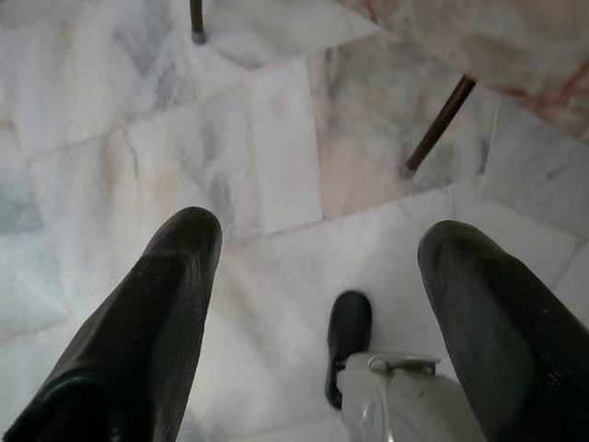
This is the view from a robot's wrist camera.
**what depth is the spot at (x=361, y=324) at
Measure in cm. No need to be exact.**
60 cm

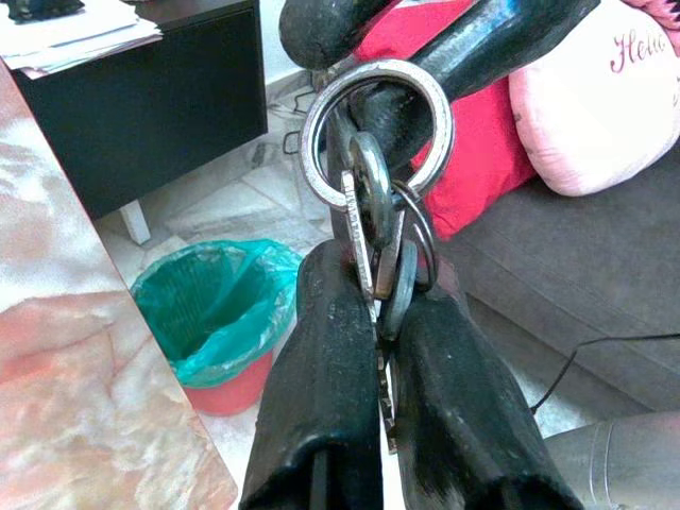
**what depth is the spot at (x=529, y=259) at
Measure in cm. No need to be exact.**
69 cm

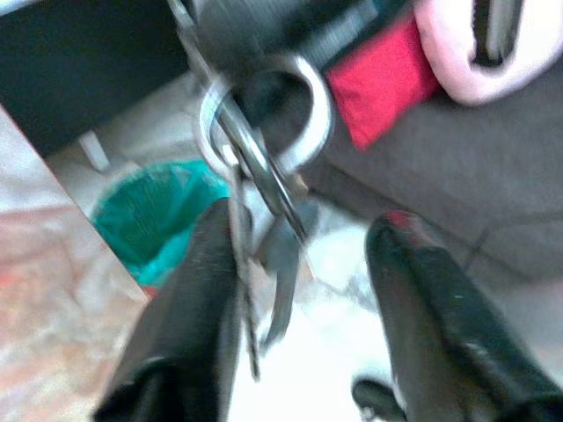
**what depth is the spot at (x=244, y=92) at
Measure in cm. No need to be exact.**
7 cm

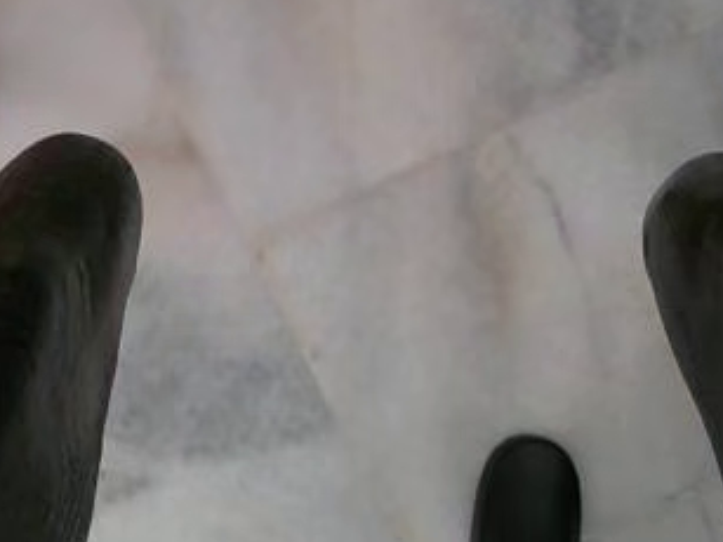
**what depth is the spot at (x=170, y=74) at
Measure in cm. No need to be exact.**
66 cm

